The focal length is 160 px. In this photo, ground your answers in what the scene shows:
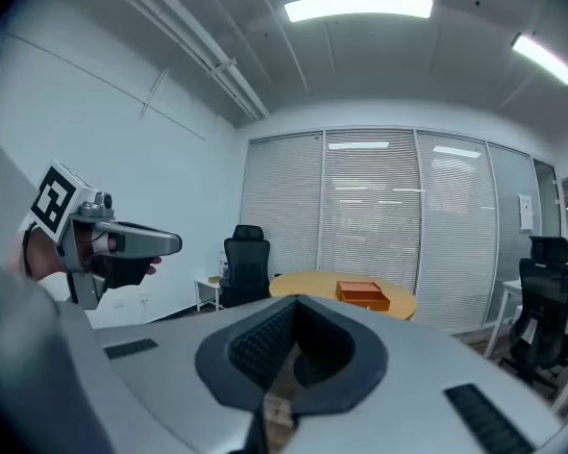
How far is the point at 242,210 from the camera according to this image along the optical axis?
2109 millimetres

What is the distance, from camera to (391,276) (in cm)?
138.4

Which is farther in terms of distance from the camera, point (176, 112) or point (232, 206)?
point (232, 206)

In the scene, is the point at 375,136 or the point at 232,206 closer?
the point at 375,136

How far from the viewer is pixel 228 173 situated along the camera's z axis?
85.21 inches

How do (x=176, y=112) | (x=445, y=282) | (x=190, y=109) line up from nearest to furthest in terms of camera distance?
(x=445, y=282) < (x=176, y=112) < (x=190, y=109)

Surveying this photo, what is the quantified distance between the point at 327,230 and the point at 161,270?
178.7 centimetres

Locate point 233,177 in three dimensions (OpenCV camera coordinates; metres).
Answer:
(-0.716, -0.693, 2.153)

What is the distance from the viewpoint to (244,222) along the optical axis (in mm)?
2088

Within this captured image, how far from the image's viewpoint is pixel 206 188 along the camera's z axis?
185.1cm

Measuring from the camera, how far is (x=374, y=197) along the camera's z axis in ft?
4.85

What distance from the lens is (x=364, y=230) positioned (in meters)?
1.51

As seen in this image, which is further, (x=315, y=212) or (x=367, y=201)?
(x=315, y=212)

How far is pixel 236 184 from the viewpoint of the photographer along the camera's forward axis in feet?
7.00

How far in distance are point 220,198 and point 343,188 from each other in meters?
1.56

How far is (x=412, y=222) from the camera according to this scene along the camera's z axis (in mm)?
1319

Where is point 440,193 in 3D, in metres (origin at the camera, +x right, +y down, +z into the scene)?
(1.647, -0.354, 1.187)

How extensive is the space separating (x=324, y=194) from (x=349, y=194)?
276 mm

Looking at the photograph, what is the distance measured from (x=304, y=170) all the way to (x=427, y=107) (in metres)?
1.83

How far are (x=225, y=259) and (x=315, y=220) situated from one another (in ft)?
4.13

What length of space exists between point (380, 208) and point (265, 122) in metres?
1.94

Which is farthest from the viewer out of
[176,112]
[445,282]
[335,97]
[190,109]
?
[335,97]

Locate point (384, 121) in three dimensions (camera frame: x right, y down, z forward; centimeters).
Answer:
(116.4, -127.0, 143.2)
